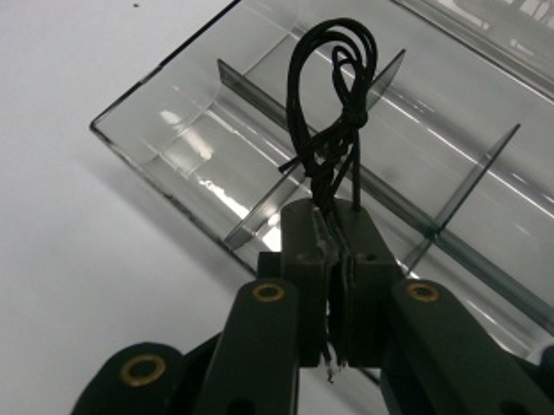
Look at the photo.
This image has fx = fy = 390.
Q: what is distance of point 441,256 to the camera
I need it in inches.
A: It's roughly 6 in from the lens.
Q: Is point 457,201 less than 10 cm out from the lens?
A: no
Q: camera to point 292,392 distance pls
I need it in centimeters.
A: I'd estimate 5 cm.
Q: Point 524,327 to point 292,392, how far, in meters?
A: I'd say 0.14 m.
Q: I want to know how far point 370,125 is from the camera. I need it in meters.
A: About 0.18 m.
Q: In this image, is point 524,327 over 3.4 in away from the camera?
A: yes
